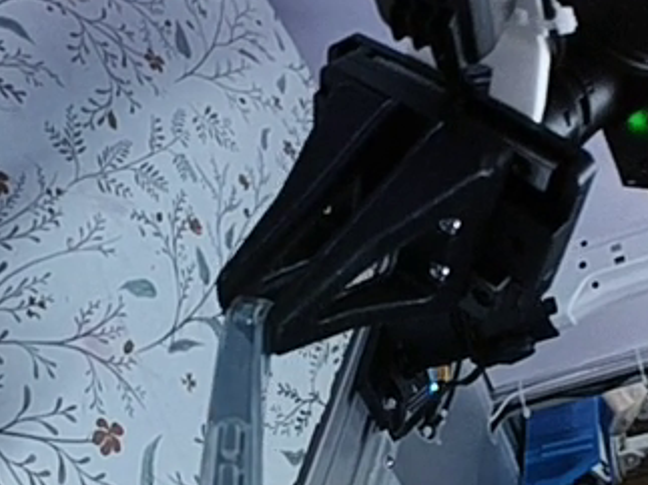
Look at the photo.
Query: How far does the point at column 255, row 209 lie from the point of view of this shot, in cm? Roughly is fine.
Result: 47 cm
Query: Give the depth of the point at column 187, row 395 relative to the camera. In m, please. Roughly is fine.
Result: 0.34 m
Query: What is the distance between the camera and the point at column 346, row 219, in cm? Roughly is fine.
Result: 20 cm
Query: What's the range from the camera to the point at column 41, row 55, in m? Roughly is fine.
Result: 0.33 m
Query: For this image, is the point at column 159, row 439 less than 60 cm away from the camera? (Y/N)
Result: Y
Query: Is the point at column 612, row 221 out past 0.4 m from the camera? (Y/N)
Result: Y
